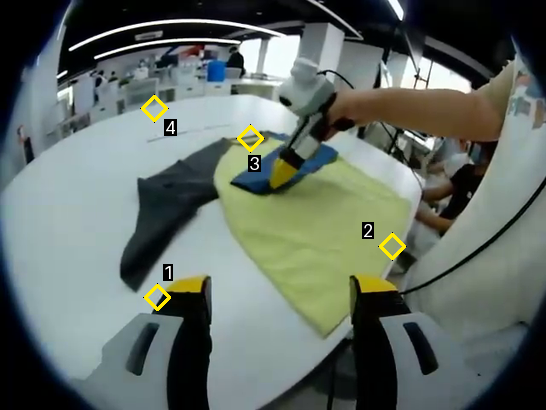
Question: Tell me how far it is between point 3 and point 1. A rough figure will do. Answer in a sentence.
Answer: The vector from point 3 to point 1 has a length of 41 cm.

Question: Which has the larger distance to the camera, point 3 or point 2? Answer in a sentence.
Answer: For point 3 versus point 2, the deeper object is point 3.

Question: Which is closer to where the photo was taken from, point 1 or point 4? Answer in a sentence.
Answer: Of point 1 and point 4, the one in front from the camera's view is point 1.

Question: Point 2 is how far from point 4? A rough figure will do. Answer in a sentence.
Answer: The 3D distance between point 4 and point 2 comes to 108 cm.

